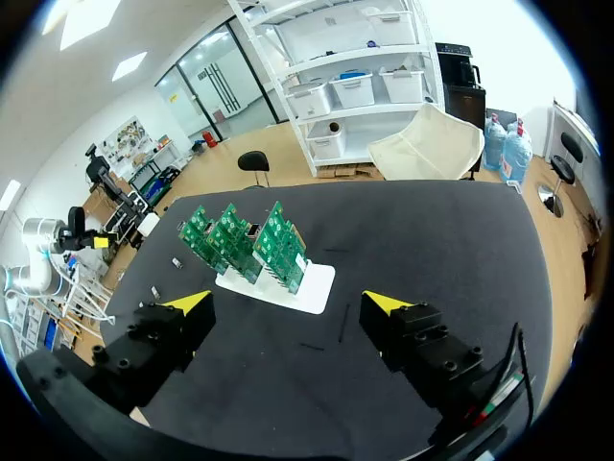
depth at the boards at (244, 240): 28.5 cm
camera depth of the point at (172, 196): 291.4 cm
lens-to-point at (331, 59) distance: 97.0 cm
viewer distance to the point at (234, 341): 27.6 cm
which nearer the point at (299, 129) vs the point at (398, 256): The point at (398, 256)
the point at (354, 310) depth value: 24.9 cm
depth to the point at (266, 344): 25.8 cm
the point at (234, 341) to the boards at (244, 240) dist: 16.7 cm
